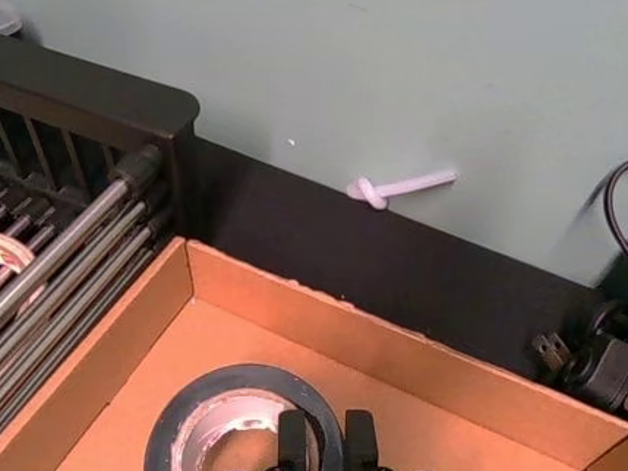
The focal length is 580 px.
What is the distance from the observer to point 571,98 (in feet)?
0.83

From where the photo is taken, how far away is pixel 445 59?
0.27 meters

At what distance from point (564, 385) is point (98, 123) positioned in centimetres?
22.1

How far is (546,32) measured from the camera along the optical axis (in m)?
0.24

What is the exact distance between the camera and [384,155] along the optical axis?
12.70 inches

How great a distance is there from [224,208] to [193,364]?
0.11 m

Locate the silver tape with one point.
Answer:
(237, 457)

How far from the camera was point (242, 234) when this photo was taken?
0.32 meters

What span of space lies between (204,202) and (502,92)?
6.78 inches

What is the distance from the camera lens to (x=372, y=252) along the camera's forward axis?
1.029 ft

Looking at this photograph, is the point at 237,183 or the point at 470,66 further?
the point at 237,183

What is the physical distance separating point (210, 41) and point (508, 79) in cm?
16.8

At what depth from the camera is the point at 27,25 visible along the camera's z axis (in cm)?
40.2

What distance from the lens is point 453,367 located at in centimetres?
22.9

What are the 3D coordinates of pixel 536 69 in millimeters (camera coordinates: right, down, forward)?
(97, -72, 253)

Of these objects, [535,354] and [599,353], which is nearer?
[599,353]

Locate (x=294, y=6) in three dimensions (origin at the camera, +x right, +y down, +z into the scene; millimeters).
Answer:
(-10, -115, 291)

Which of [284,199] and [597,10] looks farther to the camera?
[284,199]
